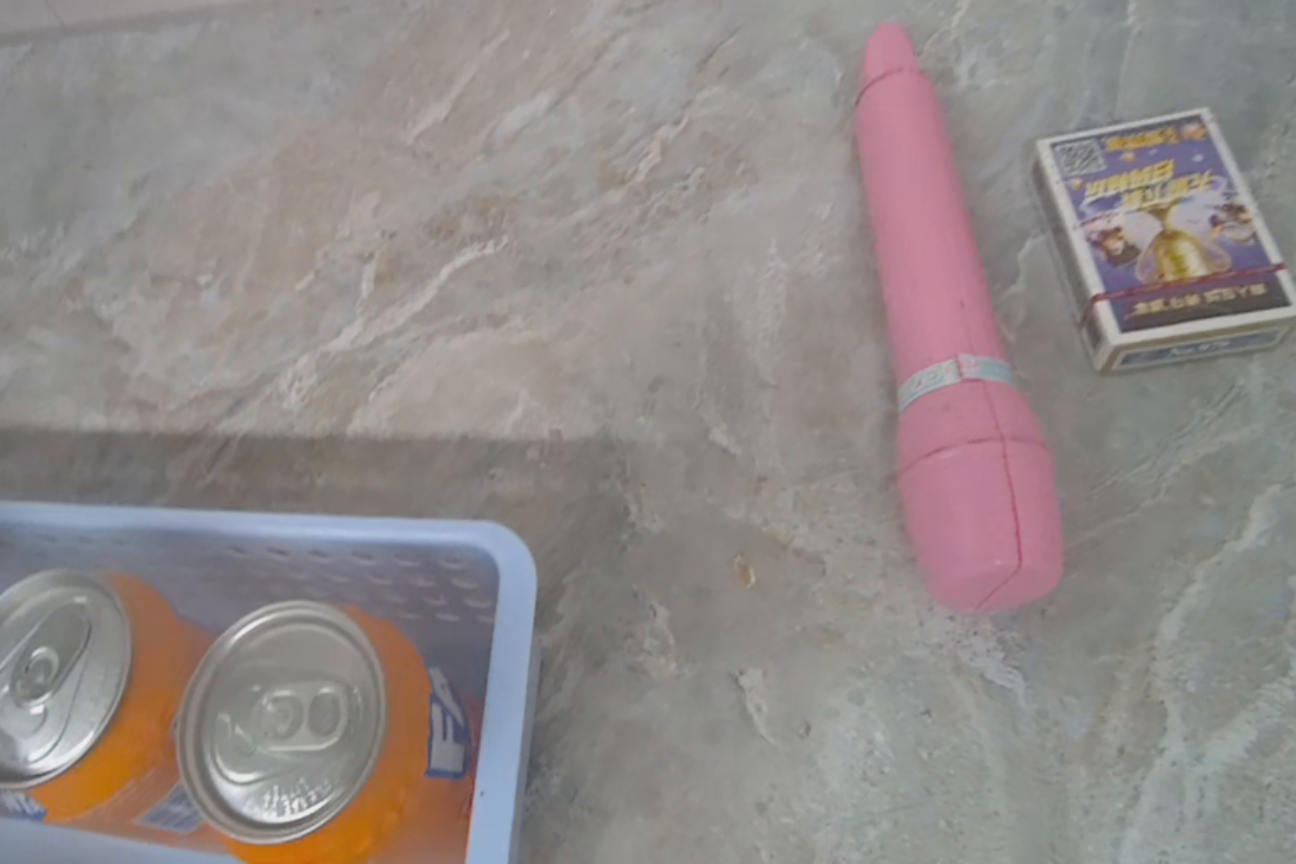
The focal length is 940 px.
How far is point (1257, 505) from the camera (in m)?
0.30
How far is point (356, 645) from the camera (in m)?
0.23
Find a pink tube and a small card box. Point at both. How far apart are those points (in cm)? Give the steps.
Pink tube: pixel (953, 329), depth ≈ 31.1 cm
Small card box: pixel (1165, 234), depth ≈ 33.1 cm
Gap in the image plane ≈ 9.0 cm
Depth gap = 33.1 - 31.1 = 2.0 cm
Distance = √(gap in the image plane² + depth gap²) = √(9.0² + 2.0²) = 9.2 cm
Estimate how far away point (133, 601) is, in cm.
25.4
